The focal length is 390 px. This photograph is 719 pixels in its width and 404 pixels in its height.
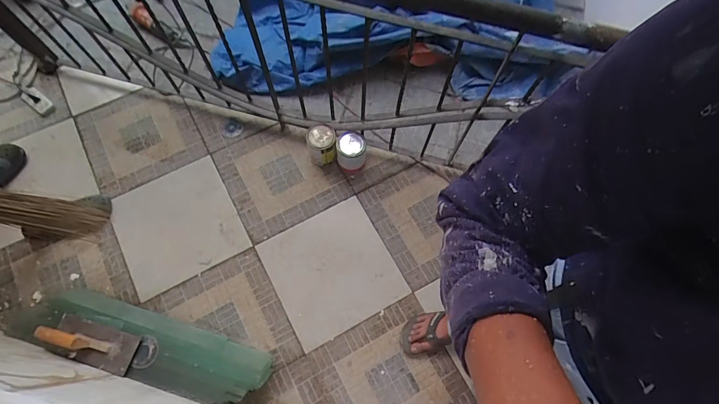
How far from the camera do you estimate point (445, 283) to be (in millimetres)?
315

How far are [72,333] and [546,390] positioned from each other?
1287 millimetres

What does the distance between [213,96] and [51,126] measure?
2.034 feet

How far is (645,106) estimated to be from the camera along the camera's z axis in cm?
19.7

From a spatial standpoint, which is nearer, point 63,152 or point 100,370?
point 100,370

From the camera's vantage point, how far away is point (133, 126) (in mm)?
1450

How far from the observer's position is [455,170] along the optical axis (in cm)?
137.4

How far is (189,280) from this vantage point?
126.1cm

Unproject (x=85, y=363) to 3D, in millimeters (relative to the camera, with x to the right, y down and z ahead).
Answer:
(-760, 447, 1074)

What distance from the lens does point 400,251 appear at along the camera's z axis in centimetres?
130.2

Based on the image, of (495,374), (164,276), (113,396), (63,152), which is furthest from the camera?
(63,152)

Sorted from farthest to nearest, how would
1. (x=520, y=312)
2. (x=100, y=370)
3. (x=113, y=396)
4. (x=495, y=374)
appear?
(x=100, y=370)
(x=113, y=396)
(x=520, y=312)
(x=495, y=374)

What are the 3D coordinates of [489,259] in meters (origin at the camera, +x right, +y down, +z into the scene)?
(0.097, 0.043, 0.290)

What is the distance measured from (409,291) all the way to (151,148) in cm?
106.2

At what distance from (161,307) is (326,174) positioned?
2.257ft

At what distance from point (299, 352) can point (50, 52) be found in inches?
57.21

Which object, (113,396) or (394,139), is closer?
(113,396)

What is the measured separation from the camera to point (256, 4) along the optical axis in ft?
4.722

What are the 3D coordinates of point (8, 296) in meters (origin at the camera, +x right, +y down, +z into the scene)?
(-1.113, 0.298, 1.228)

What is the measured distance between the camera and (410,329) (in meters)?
1.208

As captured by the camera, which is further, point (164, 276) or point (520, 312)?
point (164, 276)

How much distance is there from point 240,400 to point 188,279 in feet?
1.379

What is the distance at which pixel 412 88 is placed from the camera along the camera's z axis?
58.40 inches
